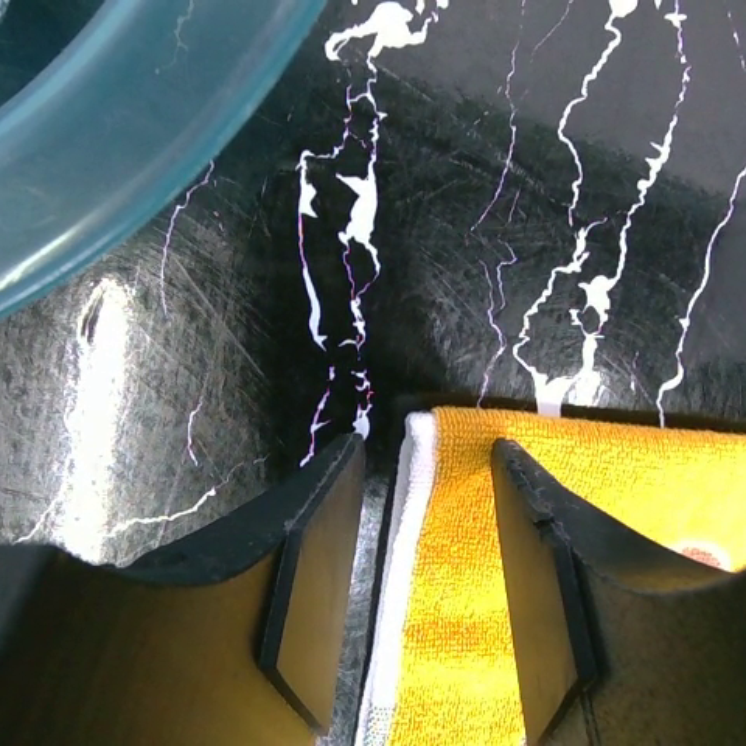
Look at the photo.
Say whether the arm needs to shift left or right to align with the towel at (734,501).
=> right
